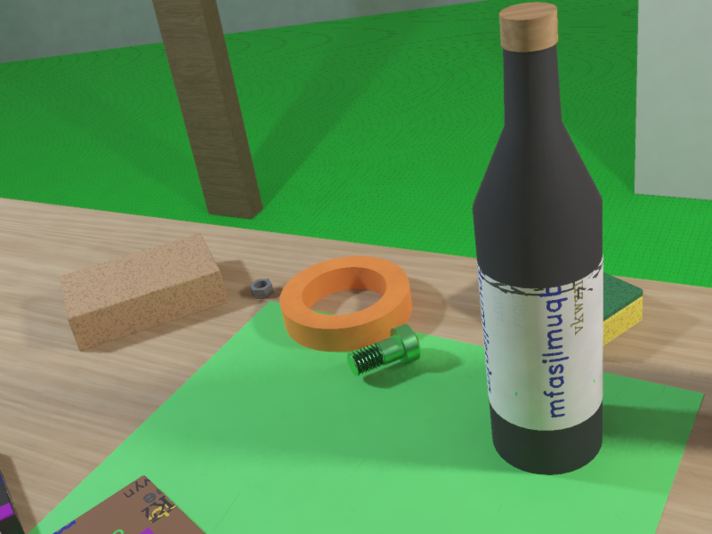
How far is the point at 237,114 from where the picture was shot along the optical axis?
7.558 ft

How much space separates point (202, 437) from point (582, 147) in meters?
2.05

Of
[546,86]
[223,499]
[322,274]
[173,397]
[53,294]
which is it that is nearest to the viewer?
[546,86]

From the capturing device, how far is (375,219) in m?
2.33

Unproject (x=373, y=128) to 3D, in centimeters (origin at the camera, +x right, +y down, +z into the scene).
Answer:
(5.6, -44.9, 285.4)

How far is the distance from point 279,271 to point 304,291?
0.08 m

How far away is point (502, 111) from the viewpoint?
281.8cm

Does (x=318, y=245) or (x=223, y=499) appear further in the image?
(x=318, y=245)

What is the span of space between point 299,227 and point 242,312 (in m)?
1.55

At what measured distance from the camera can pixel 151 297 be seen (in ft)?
2.62

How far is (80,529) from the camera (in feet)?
1.95

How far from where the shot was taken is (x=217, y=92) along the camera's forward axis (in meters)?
2.24

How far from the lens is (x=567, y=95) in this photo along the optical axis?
2852mm

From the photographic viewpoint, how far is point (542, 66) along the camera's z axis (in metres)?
0.47

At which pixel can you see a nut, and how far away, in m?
(262, 288), 0.824 m

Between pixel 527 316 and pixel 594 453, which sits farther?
pixel 594 453

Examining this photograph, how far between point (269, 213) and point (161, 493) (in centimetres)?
186.7

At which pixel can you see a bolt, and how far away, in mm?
(386, 351), 694 mm

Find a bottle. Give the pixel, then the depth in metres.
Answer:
[539,264], 0.502 metres

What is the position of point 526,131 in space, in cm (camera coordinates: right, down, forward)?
(9.4, -7.5, 48.4)
